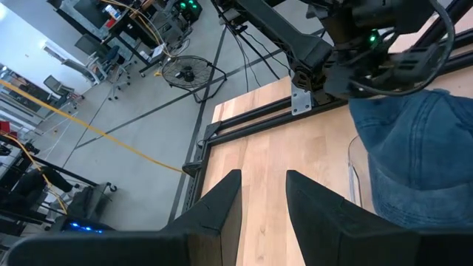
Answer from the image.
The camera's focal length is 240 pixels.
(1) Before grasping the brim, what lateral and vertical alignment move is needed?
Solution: right 20.2 cm, down 10.5 cm
